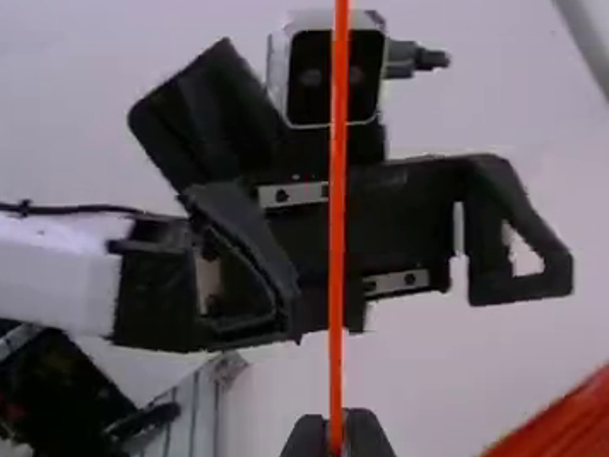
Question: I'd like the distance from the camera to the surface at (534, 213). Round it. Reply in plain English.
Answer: Close to 0.25 m.

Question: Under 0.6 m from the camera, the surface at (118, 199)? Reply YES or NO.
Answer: NO

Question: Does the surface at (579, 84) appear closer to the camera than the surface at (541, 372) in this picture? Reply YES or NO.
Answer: NO

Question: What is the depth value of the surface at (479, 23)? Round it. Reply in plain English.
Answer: Close to 0.84 m.

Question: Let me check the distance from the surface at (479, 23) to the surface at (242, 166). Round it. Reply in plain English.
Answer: Roughly 0.61 m.

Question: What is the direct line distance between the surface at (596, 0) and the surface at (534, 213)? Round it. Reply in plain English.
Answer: Just about 0.67 m.

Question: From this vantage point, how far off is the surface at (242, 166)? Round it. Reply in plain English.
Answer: About 0.34 m.

